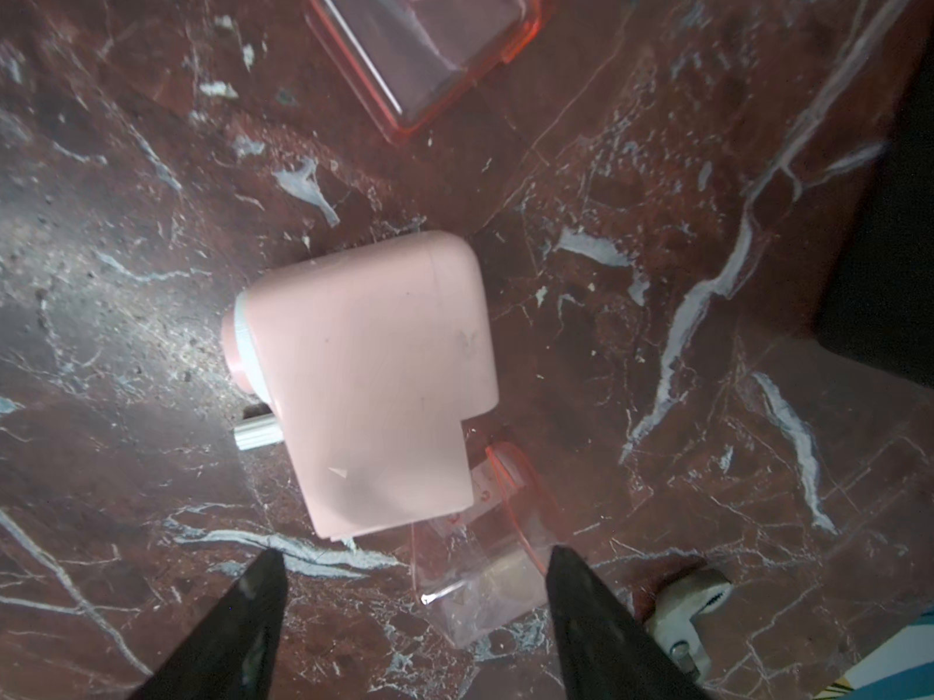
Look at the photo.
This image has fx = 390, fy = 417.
Quick one: gripper-relative move to the pink pencil sharpener at pixel (x=368, y=381), all three components?

1.4 cm left / 3.2 cm up / 2.8 cm forward

